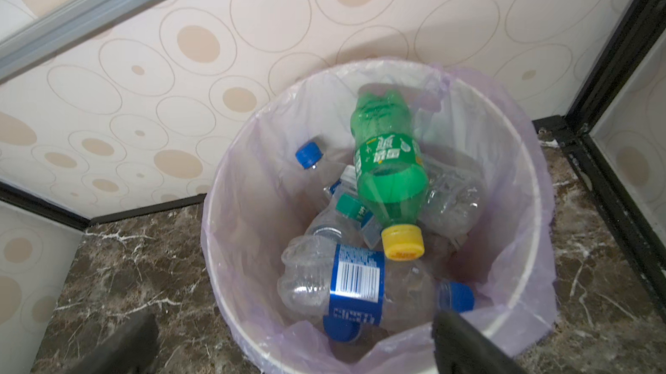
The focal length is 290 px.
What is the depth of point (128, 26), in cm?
37.9
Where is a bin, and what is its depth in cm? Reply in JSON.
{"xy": [472, 126], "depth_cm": 25.3}
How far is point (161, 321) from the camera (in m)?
0.576
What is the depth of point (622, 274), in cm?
36.3
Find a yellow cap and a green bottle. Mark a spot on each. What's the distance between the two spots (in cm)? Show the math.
Yellow cap: pixel (401, 237), depth ≈ 21.9 cm
Green bottle: pixel (393, 179), depth ≈ 23.8 cm
Difference in the image plane ≈ 4.1 cm
Depth difference = 23.8 - 21.9 = 1.9 cm
Total distance = √(difference in the image plane² + depth difference²) = √(4.1² + 1.9²) = 4.5 cm
